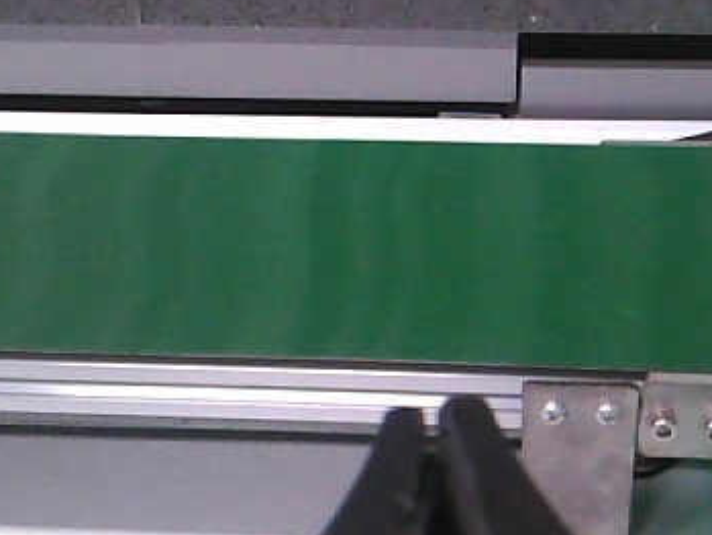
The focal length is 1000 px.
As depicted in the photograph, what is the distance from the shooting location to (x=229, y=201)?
0.39 meters

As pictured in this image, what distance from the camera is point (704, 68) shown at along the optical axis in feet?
1.92

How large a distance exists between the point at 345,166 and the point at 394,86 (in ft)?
0.72

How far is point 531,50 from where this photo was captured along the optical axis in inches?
23.50

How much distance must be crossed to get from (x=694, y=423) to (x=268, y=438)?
15.7 cm

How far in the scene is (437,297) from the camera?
1.081 ft

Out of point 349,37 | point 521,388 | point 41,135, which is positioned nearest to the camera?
point 521,388

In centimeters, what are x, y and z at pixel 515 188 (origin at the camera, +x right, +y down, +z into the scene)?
(6.2, -3.1, 38.7)

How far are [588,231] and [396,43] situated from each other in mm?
275

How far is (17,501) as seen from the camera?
366 millimetres

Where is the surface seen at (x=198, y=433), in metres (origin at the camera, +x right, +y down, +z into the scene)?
(-0.057, 0.060, 0.377)

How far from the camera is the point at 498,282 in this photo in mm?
334

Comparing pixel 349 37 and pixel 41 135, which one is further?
pixel 349 37

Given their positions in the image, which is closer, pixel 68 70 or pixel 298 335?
pixel 298 335

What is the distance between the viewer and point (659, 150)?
40.9cm

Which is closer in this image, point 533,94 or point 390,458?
point 390,458

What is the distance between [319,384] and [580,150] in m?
0.17

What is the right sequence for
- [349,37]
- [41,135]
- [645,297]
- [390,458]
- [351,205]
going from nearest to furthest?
[390,458]
[645,297]
[351,205]
[41,135]
[349,37]

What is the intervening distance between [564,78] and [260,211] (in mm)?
288

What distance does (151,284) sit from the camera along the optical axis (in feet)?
1.13

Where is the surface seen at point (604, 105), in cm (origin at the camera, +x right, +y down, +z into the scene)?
(15.4, -10.0, 60.8)

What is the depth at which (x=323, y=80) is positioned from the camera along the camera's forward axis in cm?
61.9

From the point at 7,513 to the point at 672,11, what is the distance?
16.57 inches
